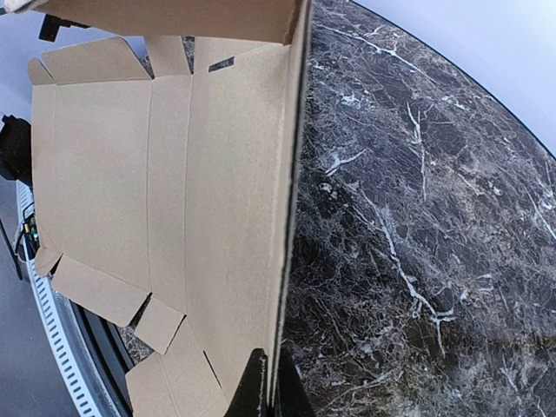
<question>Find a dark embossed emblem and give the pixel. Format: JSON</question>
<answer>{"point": null}</answer>
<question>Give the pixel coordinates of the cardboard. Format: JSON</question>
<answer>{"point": [175, 174]}</answer>
